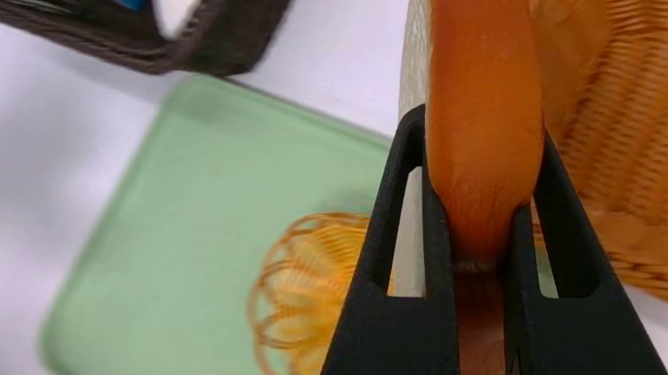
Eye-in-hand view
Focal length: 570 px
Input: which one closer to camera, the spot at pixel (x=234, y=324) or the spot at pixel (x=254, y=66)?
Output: Of the spot at pixel (x=234, y=324) and the spot at pixel (x=254, y=66), nearest the camera position is the spot at pixel (x=234, y=324).
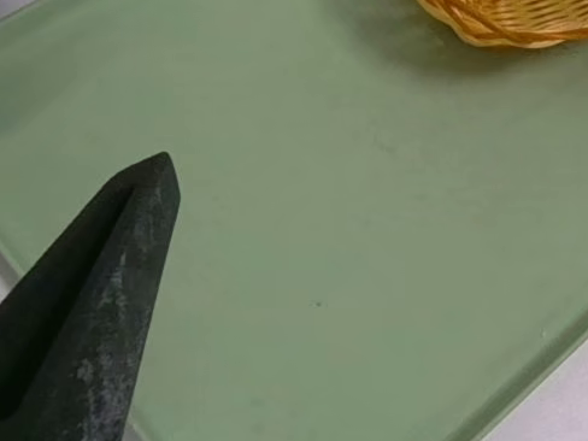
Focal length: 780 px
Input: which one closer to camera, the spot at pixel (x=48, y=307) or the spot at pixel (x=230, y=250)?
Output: Of the spot at pixel (x=48, y=307) and the spot at pixel (x=230, y=250), nearest the camera position is the spot at pixel (x=48, y=307).
